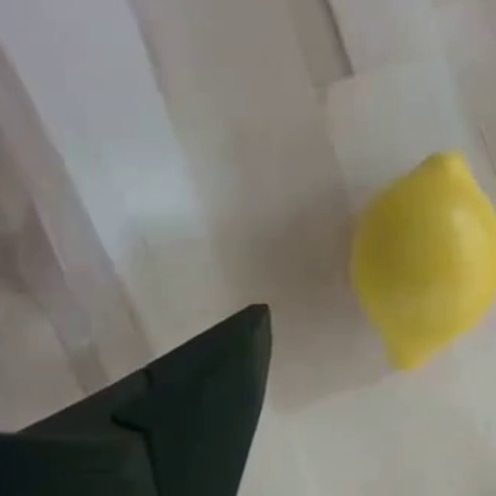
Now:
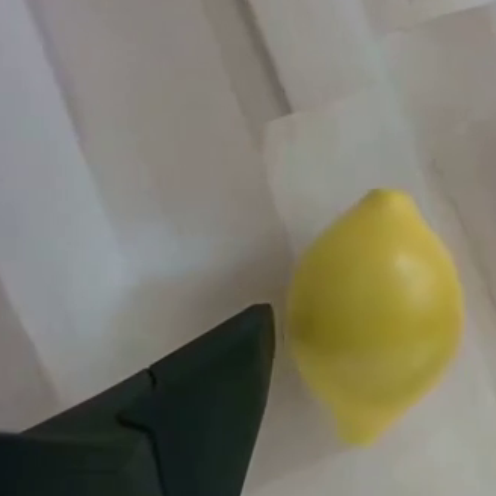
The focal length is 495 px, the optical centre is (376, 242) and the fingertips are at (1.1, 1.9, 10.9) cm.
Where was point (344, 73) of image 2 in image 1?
[402, 39]
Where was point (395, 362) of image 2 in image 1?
[443, 302]
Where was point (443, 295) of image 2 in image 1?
[491, 248]
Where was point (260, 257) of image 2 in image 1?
[321, 203]
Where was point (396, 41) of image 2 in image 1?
[452, 12]
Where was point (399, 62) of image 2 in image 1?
[453, 32]
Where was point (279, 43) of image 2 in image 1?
[343, 6]
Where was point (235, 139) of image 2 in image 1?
[300, 96]
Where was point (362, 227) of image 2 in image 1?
[423, 187]
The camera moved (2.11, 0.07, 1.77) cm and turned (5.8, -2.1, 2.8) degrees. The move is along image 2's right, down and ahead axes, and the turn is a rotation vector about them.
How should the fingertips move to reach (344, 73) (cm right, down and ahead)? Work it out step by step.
Same point in image 1: (402, 39)
Lens distortion: small
Without the rotation = (402, 39) rotated by (-5.8, 2.1, -2.8) degrees = (411, 94)
Disparity in x = 411 - 344 = 67 px
Pixels from centre = 411 - 376 = 35 px
Depth = (focal length × move right - pixels from centre × move ahead) / disparity = (495 × 2.11 - 35 × 1.77) / 67 = (1044.45 - 61.95) / 67 = 982.5 / 67 = 14.7 cm
Right of the camera = (x - centre x) × depth / focal length = (344 - 376) × 14.7 / 495 = -1.0 cm
Down from the camera = (y - centre y) × depth / focal length = (73 - 242) × 14.7 / 495 = -5.0 cm
Offset = (right, down, depth) - fingertips = (-1.0, -5.0, 14.7) - (1.1, 1.9, 10.9) = (-2.1, -6.9, 3.8) cm
Would closing now pinch that exact spot? no
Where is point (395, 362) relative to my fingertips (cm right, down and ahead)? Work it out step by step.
Same point in image 1: (443, 302)
Lens distortion: small
Without the rotation = (443, 302) rotated by (-5.8, 2.1, -2.8) degrees = (467, 350)
Disparity in x = 467 - 395 = 72 px
Pixels from centre = 467 - 376 = 91 px
Depth = (focal length × move right - pixels from centre × move ahead) / disparity = (495 × 2.11 - 91 × 1.77) / 72 = (1044.45 - 161.07) / 72 = 883.38 / 72 = 12.3 cm
Right of the camera = (x - centre x) × depth / focal length = (395 - 376) × 12.3 / 495 = 0.5 cm
Down from the camera = (y - centre y) × depth / focal length = (362 - 242) × 12.3 / 495 = 3.0 cm
Offset = (right, down, depth) - fingertips = (0.5, 3.0, 12.3) - (1.1, 1.9, 10.9) = (-0.6, 1.1, 1.4) cm
Would closing now pinch that exact spot? maybe
